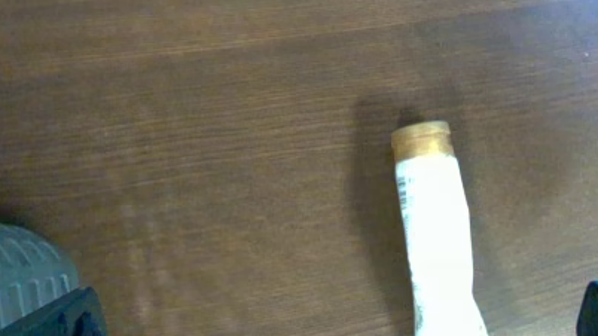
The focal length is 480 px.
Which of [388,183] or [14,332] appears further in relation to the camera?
[388,183]

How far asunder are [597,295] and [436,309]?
0.292m

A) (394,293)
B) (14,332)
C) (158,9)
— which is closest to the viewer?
(14,332)

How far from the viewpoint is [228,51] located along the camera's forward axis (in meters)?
0.427

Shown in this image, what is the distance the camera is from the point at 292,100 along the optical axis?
16.57 inches

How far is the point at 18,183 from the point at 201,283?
17.2 cm

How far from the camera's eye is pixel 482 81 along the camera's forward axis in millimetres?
418

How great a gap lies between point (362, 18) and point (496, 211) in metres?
0.208

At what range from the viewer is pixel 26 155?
16.63 inches

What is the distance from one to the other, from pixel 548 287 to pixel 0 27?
52.1 cm

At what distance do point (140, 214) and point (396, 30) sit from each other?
272 millimetres

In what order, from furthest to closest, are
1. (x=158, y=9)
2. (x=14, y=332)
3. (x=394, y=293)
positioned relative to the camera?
(x=158, y=9)
(x=394, y=293)
(x=14, y=332)

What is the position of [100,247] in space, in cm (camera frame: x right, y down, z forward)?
(-16.0, 6.4, 41.3)

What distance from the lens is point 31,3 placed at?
1.428 ft

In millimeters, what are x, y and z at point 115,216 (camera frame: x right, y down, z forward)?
(-149, 39, 415)

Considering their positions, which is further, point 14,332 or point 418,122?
point 418,122

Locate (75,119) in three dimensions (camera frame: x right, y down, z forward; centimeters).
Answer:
(-18.7, -4.1, 42.4)

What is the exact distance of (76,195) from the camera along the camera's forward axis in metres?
0.418

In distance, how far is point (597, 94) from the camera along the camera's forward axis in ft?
1.356

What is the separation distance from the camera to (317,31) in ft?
1.399

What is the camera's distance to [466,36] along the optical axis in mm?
422

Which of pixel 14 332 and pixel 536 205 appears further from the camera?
pixel 536 205

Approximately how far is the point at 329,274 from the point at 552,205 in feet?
0.668
